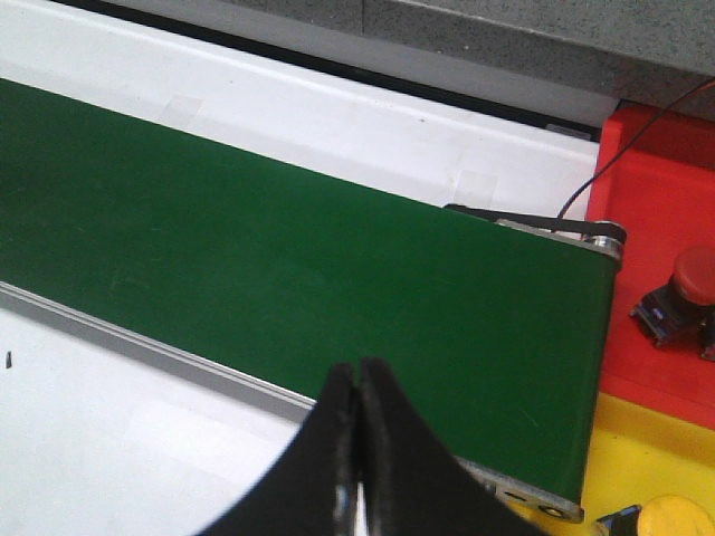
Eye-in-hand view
Compute the distance between the fingertips and the red button at x=694, y=274. Tell me briefly.
Answer:
It measures 28.6 cm.
What translation, sideways and vertical only, points the jaws at the yellow button at x=671, y=514? Tell me briefly.
Answer:
14.5 cm right and 13.3 cm down should do it.
The gripper must shift which way to line up with the yellow tray at x=646, y=455, left or right? Tell me briefly.
Answer:
I'm going with right.
How far sideways must you move the gripper to be aligned with the red tray at x=659, y=192? Tell me briefly.
Answer:
24.0 cm right.
What advance is still needed to bring the fingertips level with the red tray at x=659, y=192? Tell me briefly.
Answer:
Looks like 33.9 cm.
